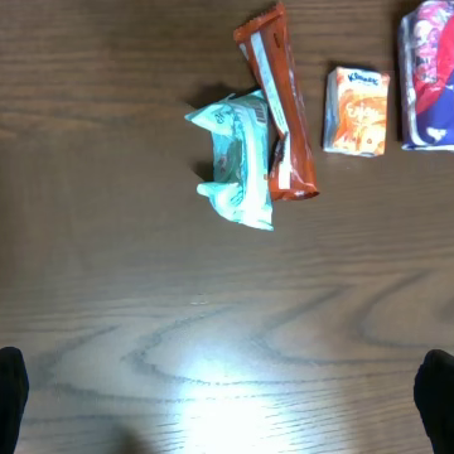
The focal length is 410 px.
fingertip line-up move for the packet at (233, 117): Right 1.3 centimetres, up 0.5 centimetres.
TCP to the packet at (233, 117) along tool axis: 27.1 centimetres.
